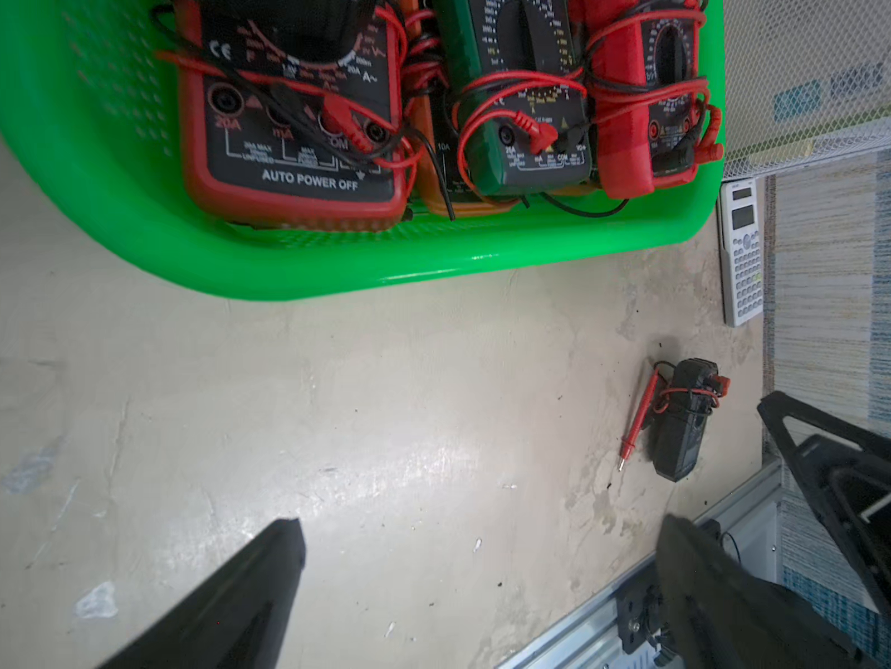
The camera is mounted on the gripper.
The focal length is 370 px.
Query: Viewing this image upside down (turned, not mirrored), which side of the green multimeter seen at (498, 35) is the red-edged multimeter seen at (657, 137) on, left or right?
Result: left
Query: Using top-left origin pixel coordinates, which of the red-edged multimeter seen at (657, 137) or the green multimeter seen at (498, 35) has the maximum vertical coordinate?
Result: the red-edged multimeter
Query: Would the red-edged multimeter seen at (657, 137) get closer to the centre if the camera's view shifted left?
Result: no
